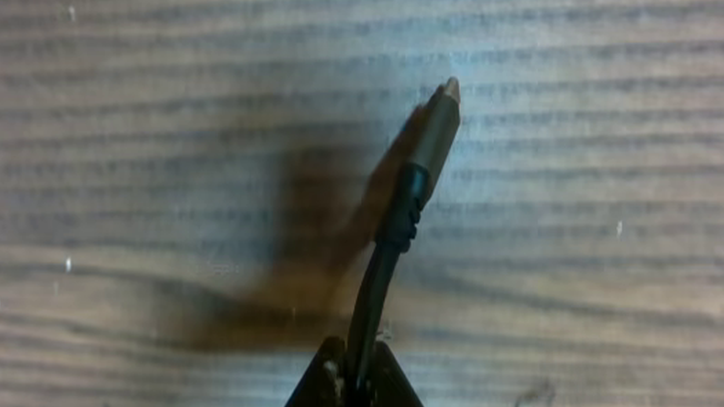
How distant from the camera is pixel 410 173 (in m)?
0.106

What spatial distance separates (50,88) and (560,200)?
126mm

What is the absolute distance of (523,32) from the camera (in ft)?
0.351

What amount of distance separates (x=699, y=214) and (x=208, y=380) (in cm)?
13.0

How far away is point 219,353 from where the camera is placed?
0.111 meters

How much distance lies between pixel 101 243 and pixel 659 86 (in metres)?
0.142

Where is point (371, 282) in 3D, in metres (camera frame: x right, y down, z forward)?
(0.002, 0.019, 0.108)

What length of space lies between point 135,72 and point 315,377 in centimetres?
8.1

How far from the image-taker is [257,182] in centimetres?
10.8

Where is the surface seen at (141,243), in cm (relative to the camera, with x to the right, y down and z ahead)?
(-5.4, 1.0, 10.9)

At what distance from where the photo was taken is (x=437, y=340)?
0.369ft

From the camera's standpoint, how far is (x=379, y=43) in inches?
4.18

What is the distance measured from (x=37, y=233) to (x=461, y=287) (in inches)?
4.10

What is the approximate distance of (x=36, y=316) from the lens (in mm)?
109

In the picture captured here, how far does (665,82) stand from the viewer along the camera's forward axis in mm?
109

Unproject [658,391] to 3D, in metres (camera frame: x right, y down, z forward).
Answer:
(0.077, 0.049, 0.116)

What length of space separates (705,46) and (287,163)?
106 mm

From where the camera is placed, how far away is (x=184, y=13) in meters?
0.104
